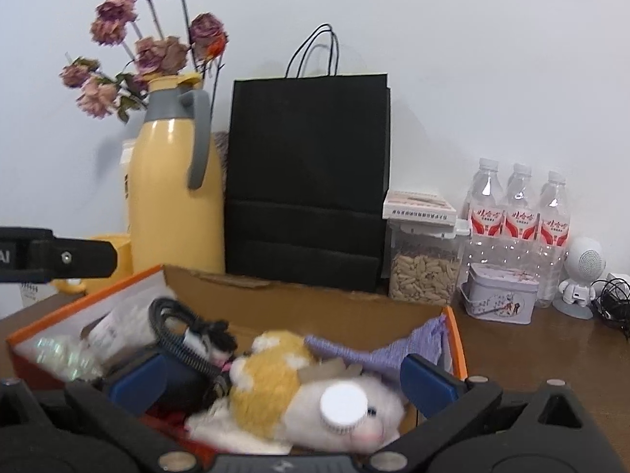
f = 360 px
Which side edge, left or right, could the box near (456,343) reach only after the longer sideways trip? Answer: Left
Where would you grab the box near (456,343), its right or left side, to pull it out toward the nearest side edge of the image? Answer: Right
